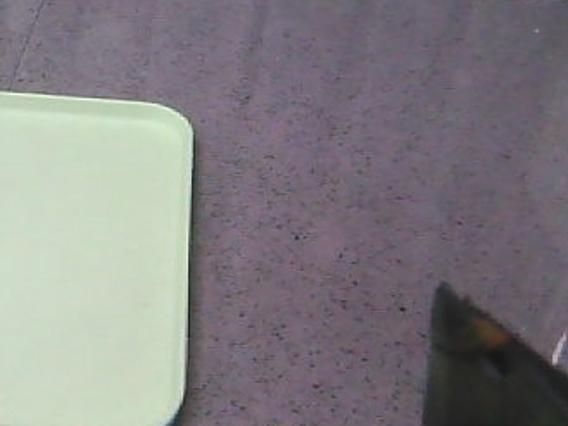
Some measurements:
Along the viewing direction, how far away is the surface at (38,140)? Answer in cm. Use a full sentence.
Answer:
The surface at (38,140) is at a depth of 51.6cm.
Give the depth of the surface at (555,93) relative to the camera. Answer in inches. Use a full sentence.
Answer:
The surface at (555,93) has a depth from the camera of 25.8in.
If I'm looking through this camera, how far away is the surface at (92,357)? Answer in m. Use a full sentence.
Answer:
The surface at (92,357) sits 0.390m from the camera.
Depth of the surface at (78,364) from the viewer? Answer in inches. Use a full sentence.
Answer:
Seen from the camera, the surface at (78,364) lies at a depth of 15.2in.
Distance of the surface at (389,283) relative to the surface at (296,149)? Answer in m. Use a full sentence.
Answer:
Measured point to point, the surface at (296,149) and the surface at (389,283) are 0.128m apart.
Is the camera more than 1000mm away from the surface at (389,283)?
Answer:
No
